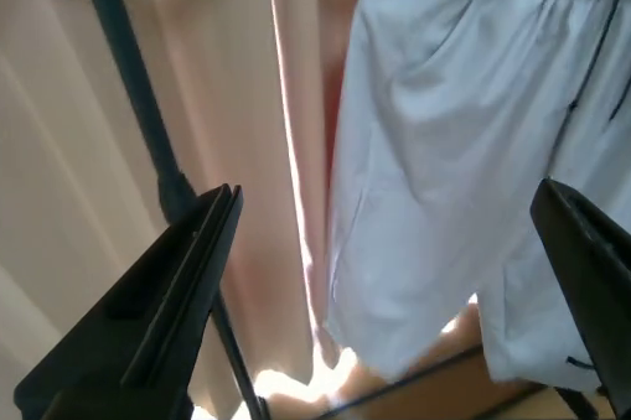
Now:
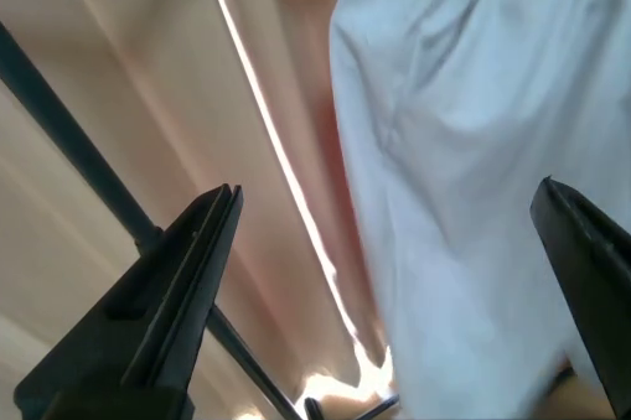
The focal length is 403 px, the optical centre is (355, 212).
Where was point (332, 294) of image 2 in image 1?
[306, 291]
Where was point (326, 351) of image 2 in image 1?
[285, 347]
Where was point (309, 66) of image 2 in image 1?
[332, 66]
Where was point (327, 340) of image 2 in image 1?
[289, 337]
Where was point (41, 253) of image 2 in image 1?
[39, 194]
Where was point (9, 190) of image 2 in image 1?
[27, 125]
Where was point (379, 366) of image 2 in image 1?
[333, 367]
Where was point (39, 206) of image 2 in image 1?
[50, 147]
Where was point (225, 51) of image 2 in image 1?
[262, 36]
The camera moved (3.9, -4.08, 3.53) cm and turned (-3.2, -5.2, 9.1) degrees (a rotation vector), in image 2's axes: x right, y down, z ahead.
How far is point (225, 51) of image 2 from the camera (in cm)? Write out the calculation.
In image 1: (262, 36)
Lens distortion: small
Corrected for the turn = (262, 36) rotated by (3.2, 5.2, -9.1) degrees = (269, 27)
Parallax in x = 269 - 225 = 44 px
Pixels from centre = 269 - 355 = -86 px
Depth = (focal length * move right - pixels from centre * move ahead) / parallax = (403 * 3.9 - (-86) * 3.53) / 44 = (1571.7 - (-303.58)) / 44 = 1875.28 / 44 = 42.6 cm
